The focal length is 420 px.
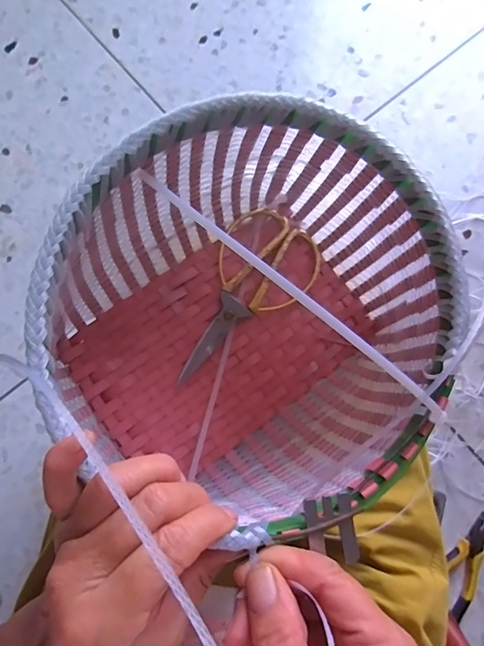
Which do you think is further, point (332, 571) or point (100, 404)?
point (100, 404)

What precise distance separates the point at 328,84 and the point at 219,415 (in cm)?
83.8

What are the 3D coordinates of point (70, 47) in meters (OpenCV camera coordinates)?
(-0.381, -0.611, 0.932)

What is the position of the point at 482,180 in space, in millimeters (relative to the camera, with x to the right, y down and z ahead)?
(493, -292, 861)

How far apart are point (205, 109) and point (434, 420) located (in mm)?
212

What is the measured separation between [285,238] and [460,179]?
66.4 cm

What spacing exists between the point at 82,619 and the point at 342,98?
996mm

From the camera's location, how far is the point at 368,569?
0.35m

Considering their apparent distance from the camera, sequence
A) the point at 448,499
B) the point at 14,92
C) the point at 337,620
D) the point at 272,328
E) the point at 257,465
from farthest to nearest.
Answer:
1. the point at 14,92
2. the point at 448,499
3. the point at 272,328
4. the point at 257,465
5. the point at 337,620

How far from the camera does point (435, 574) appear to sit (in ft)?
1.18

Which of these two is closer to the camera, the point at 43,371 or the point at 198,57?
the point at 43,371

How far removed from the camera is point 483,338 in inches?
32.04

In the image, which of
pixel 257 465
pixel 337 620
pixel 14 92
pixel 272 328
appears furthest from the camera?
pixel 14 92

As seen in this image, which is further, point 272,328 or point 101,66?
point 101,66

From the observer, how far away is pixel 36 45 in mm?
940

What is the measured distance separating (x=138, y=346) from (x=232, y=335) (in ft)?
0.28

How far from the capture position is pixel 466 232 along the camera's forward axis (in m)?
0.85

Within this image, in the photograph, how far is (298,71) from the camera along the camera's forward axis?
3.007ft

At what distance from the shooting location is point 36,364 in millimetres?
194

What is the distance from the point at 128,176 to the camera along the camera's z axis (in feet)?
0.81

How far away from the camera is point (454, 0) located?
95.5cm

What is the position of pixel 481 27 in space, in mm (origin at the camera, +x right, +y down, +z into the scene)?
(534, -657, 935)

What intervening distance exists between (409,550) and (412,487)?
52mm
